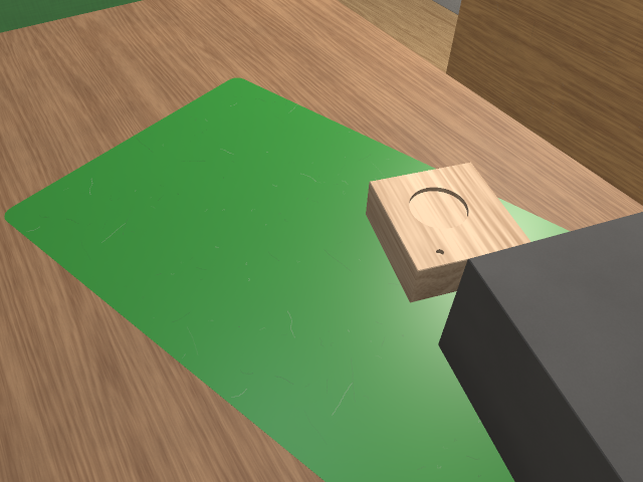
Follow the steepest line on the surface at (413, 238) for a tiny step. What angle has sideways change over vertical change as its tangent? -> 90°
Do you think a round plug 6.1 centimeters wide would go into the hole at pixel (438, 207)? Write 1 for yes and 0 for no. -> 0
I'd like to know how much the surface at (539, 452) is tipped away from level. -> 90°
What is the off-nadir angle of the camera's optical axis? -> 42°
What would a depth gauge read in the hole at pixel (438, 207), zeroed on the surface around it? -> 0.4 centimeters
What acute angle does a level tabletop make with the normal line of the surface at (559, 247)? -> 90°
